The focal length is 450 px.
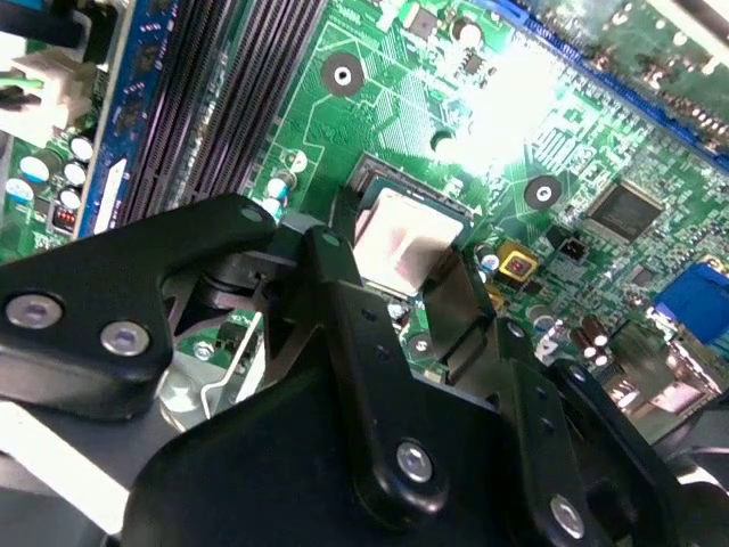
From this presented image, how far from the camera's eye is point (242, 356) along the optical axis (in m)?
0.176

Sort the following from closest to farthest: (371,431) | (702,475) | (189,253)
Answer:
(371,431), (189,253), (702,475)

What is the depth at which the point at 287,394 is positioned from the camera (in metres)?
0.071

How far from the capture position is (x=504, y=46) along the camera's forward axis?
0.126m

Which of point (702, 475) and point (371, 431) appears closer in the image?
point (371, 431)

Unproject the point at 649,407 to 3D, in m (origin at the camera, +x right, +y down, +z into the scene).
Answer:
(0.106, 0.050, 0.164)

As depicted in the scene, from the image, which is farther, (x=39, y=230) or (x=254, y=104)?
(x=39, y=230)

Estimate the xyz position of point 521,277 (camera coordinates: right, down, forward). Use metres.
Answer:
(0.055, 0.002, 0.158)

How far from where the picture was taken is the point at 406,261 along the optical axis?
0.501 feet

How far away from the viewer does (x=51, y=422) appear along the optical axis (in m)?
0.062

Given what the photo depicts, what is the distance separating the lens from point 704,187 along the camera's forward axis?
0.488 ft

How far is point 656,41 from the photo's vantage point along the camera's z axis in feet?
0.233

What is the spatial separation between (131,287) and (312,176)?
3.19 inches

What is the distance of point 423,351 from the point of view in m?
0.185

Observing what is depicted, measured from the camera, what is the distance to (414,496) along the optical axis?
0.193 feet

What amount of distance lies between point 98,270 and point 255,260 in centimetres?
3.6

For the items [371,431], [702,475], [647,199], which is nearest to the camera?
[371,431]

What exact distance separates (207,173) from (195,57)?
0.033 metres

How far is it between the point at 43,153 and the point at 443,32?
0.404 ft

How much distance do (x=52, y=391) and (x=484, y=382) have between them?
0.084m

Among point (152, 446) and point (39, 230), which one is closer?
point (152, 446)

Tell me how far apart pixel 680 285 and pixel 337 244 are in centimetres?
13.5

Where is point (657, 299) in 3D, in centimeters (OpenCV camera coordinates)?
(11.3, 1.1, 17.2)
